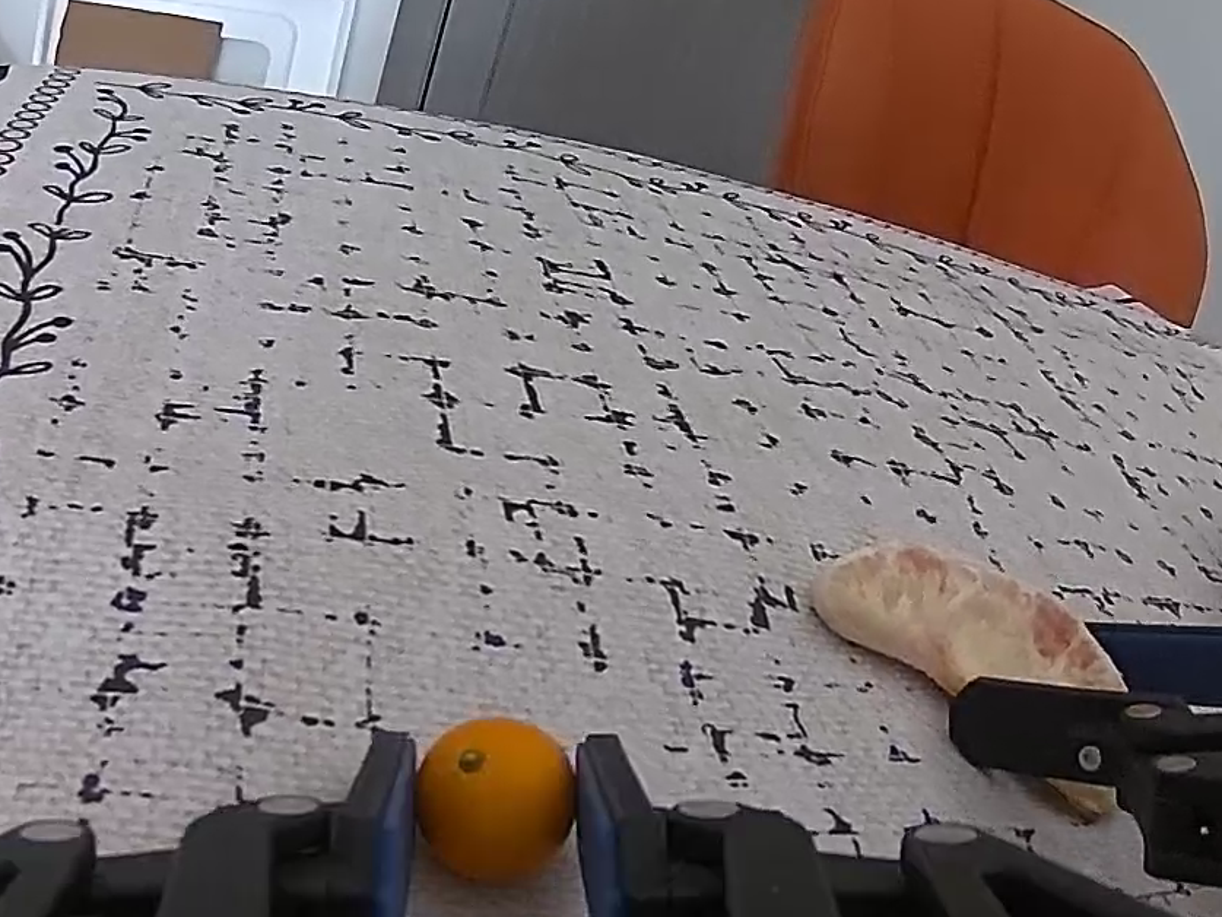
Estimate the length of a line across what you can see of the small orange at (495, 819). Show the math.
Physical span ≈ 2.4 cm
Endpoints: (495, 717), (495, 882)
Span in pixels = 882 - 717 = 165 px
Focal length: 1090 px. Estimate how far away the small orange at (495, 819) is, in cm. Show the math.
Depth = focal length × physical span / span in pixels = 1090 × 2.4 / 165 = 15.9 cm
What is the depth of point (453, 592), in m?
0.208
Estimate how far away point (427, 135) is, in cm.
42.6
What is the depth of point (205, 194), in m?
0.330
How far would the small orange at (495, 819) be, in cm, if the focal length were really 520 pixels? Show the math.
Depth = focal length × physical span / span in pixels = 520 × 2.4 / 165 = 7.6 cm
